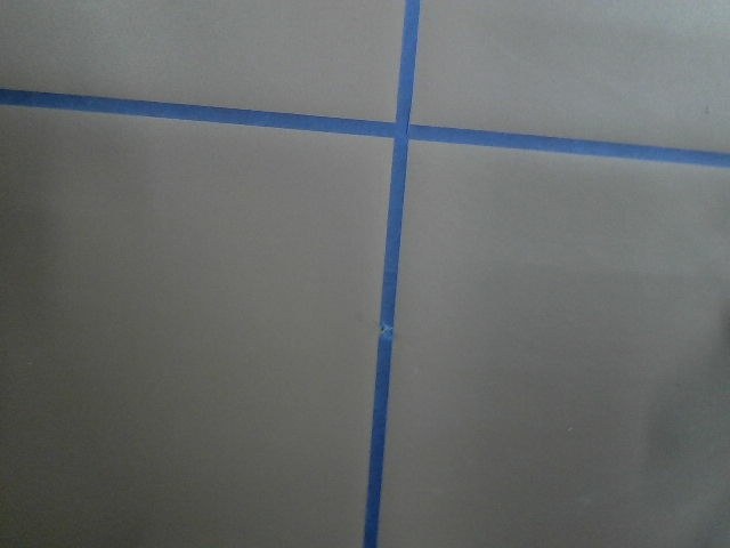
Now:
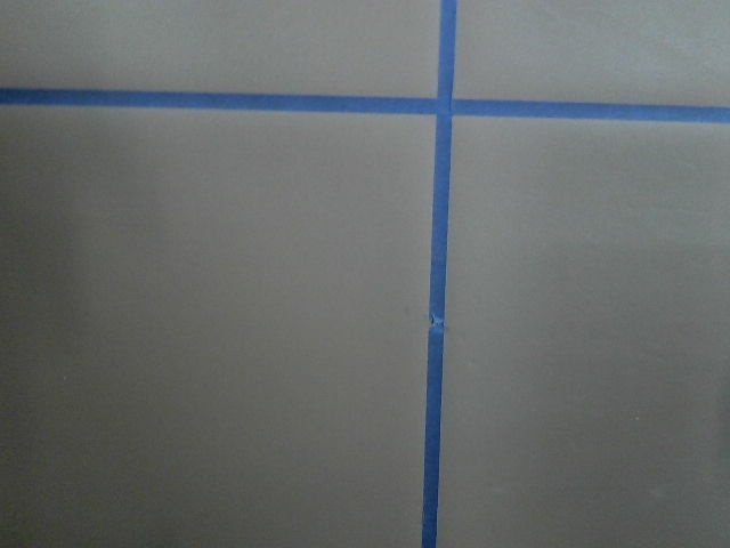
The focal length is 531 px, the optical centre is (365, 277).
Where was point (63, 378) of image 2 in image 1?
[29, 365]
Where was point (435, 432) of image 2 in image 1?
[380, 433]
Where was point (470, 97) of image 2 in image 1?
[426, 123]
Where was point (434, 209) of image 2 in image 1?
[388, 224]
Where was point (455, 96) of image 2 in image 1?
[412, 122]
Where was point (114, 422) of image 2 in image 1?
[76, 409]
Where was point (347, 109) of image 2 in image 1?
[312, 127]
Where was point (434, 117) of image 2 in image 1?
[391, 139]
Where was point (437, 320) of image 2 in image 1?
[386, 327]
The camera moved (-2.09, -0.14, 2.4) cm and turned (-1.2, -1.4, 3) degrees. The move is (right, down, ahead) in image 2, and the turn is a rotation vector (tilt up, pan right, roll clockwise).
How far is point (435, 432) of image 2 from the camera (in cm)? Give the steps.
Match in image 1: (380, 433)
Lens distortion: small
Without the rotation = (380, 433) rotated by (1.2, 1.4, -3) degrees = (401, 420)
Parallax in x = 401 − 435 = -34 px
Pixels from centre = 401 − 365 = 36 px
Depth = (focal length × move right − pixels from centre × move ahead) ÷ parallax = (531 × (-2.09) − 36 × 2.4) ÷ (-34) = (-1109.79 − 86.4) ÷ (-34) = -1196.19 ÷ (-34) = 35.2 cm
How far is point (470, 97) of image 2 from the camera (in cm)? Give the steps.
Match in image 1: (426, 123)
Lens distortion: small
Without the rotation = (426, 123) rotated by (1.2, 1.4, -3) degrees = (431, 107)
Parallax in x = 431 − 470 = -39 px
Pixels from centre = 431 − 365 = 66 px
Depth = (focal length × move right − pixels from centre × move ahead) ÷ parallax = (531 × (-2.09) − 66 × 2.4) ÷ (-39) = (-1109.79 − 158.4) ÷ (-39) = -1268.19 ÷ (-39) = 32.5 cm
